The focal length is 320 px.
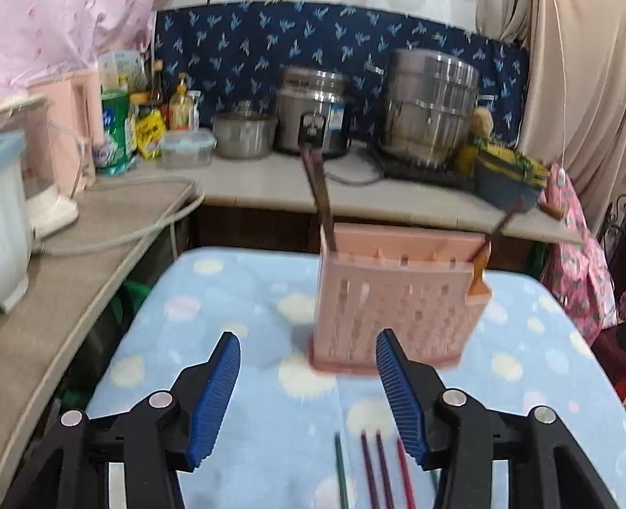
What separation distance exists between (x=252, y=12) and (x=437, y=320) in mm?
1132

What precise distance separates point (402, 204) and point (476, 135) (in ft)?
1.603

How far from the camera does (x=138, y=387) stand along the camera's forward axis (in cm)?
27.8

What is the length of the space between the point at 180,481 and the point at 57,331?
7.42 inches

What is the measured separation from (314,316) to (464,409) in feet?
1.110

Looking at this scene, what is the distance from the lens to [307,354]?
1.158ft

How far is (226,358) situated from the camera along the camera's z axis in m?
0.104

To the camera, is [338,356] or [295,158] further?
[295,158]

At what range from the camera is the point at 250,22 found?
35.46 inches

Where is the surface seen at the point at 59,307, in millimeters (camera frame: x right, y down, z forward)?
(-277, 58, 268)

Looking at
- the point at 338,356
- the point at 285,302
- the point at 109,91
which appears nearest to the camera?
the point at 338,356

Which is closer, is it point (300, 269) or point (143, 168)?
point (300, 269)

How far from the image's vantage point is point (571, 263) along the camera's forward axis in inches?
31.12

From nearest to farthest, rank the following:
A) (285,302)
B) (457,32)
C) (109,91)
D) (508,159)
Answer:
(285,302) → (109,91) → (508,159) → (457,32)

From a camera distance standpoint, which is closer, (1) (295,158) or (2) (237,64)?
(1) (295,158)

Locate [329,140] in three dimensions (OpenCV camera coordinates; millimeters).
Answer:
(47, -327, 882)

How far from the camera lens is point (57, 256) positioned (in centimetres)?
33.9

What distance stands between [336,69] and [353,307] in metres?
1.003

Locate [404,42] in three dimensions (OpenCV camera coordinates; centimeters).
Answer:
(33.2, -75.9, 93.5)

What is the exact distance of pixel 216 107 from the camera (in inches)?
43.49

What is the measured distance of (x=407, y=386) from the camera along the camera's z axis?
85mm

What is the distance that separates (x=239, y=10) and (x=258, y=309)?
105.8cm

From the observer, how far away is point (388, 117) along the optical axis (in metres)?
0.827
